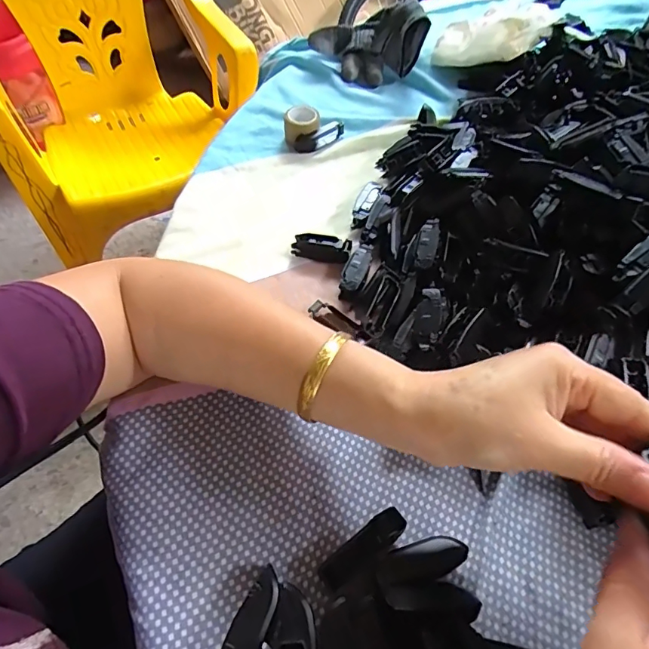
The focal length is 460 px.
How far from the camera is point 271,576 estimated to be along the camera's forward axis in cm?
25.0

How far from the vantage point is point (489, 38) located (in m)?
0.487

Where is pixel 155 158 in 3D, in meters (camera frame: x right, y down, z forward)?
(-0.420, -0.412, 1.149)

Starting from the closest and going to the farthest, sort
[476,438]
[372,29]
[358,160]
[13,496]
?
[476,438], [358,160], [372,29], [13,496]

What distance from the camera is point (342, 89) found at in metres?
0.526

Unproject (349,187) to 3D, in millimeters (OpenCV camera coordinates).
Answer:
(24, -128, 431)

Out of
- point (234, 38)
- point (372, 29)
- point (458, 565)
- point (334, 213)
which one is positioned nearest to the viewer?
point (458, 565)

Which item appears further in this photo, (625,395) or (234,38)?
(234,38)

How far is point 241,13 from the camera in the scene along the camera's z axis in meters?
1.728

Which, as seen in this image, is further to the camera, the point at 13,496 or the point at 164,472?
the point at 13,496

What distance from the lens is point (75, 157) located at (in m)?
1.188

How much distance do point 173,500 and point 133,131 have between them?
122.8 centimetres

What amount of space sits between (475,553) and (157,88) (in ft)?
4.583

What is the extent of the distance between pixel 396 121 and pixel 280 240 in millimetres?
201

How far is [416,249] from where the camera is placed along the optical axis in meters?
0.361

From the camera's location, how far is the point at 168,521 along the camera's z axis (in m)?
0.275

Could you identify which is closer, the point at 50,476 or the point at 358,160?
the point at 358,160

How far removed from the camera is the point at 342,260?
374 mm

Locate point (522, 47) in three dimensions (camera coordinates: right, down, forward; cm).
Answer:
(21.4, -29.9, 50.0)

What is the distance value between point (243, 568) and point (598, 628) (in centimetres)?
17.5

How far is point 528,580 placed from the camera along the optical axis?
266 millimetres

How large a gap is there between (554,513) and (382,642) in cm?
13.4

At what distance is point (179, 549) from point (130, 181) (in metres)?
1.097
